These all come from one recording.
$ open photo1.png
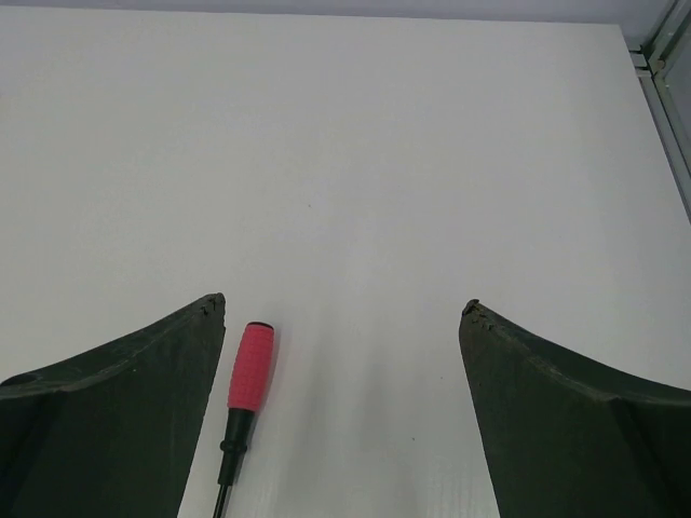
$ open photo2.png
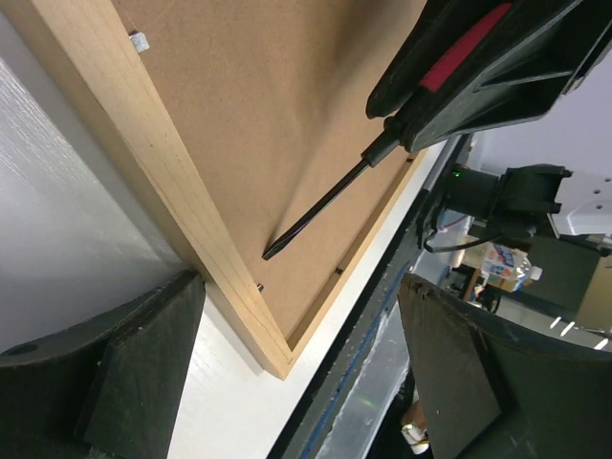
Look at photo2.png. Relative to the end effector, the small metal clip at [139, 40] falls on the left.
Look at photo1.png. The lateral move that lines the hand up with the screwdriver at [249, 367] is 0.058 meters to the left.
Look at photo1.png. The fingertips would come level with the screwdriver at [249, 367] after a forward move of 0.034 meters.
